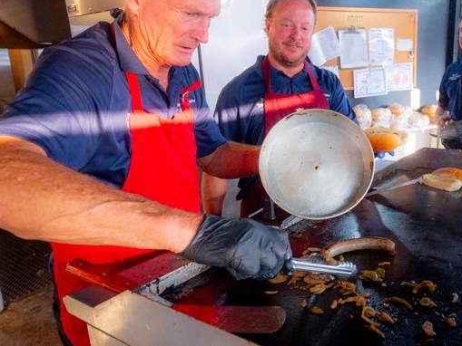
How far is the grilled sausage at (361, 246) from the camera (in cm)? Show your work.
Endpoints: (321, 251), (395, 244)
Actual size ≈ 28.7 cm
Apparent size = √((395 - 321)² + (251 - 244)²) = 74 px
Focal length ≈ 410 px
Depth = focal length × actual size / apparent size = 410 × 28.7 / 74 = 159.0 cm
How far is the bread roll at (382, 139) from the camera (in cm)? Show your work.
Endpoints: (368, 140), (402, 140)
Actual size ≈ 16.9 cm
Apparent size = 402 - 368 = 34 px
Depth = focal length × actual size / apparent size = 410 × 16.9 / 34 = 203.8 cm
